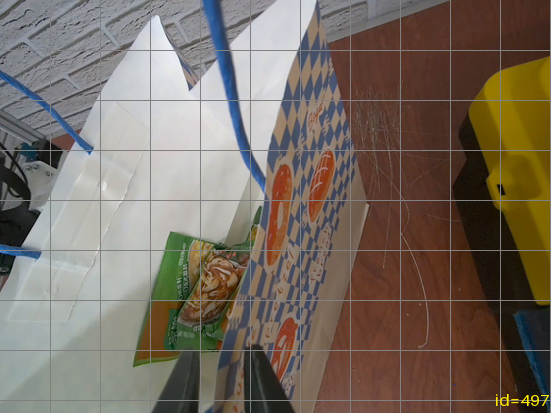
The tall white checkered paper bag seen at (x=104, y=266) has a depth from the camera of eight inches.
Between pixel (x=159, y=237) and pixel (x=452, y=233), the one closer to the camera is pixel (x=159, y=237).
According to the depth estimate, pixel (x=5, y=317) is five inches from the camera.
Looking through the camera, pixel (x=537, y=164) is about eight inches away.
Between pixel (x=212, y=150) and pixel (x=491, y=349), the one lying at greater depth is pixel (x=491, y=349).
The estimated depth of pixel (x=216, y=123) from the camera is nine inches.
